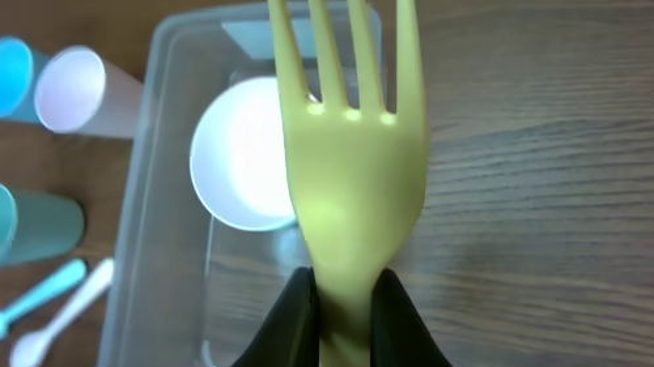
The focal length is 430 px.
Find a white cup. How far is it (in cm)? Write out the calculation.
Pixel: (237, 153)
Endpoints: (228, 89), (247, 230)
Apparent size = sqrt((247 - 228)^2 + (230 - 89)^2) = 142 px
Physical size ≈ 11.4 cm
Depth = focal length * physical size / apparent size = 430 * 11.4 / 142 = 34.5 cm
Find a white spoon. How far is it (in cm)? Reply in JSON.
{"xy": [30, 348], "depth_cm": 42.3}
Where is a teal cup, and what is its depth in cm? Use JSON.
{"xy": [13, 226], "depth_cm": 35.8}
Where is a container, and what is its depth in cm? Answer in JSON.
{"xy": [203, 271], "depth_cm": 38.9}
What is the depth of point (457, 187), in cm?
34.6
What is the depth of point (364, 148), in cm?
7.7
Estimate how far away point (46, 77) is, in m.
0.384
